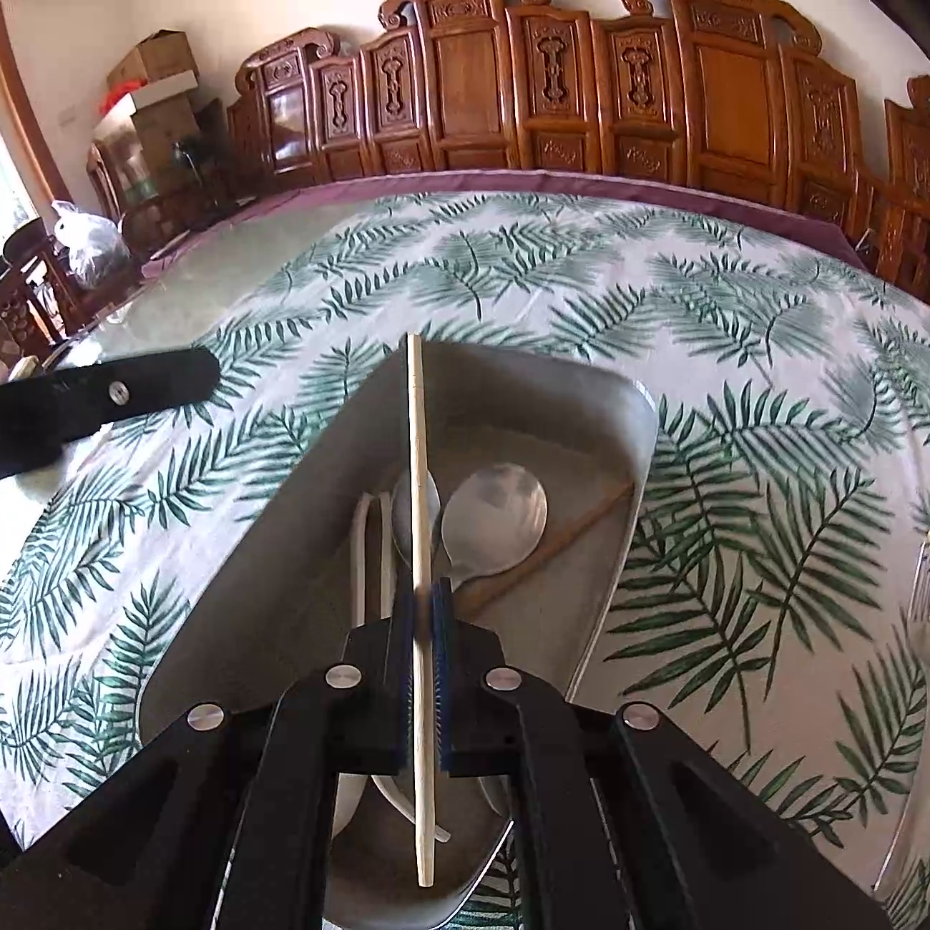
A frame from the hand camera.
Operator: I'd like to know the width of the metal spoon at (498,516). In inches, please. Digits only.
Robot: 1.8
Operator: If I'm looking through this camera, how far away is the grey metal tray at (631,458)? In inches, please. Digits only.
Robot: 7.0
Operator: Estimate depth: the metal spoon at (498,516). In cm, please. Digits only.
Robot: 17.3
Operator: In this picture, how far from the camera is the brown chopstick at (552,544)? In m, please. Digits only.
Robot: 0.178
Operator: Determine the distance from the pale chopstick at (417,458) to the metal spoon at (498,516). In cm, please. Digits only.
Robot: 4.6
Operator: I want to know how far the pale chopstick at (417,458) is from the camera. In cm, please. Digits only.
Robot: 14.8
